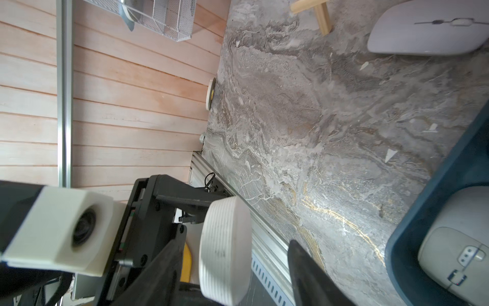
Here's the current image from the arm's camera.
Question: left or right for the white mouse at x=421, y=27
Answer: Measured against the claw, the white mouse at x=421, y=27 lies right.

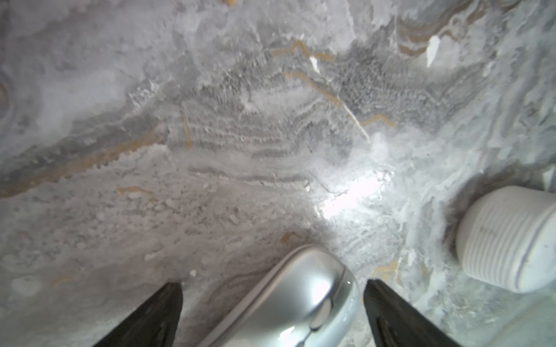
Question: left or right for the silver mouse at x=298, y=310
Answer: Measured against the claw, the silver mouse at x=298, y=310 lies right.

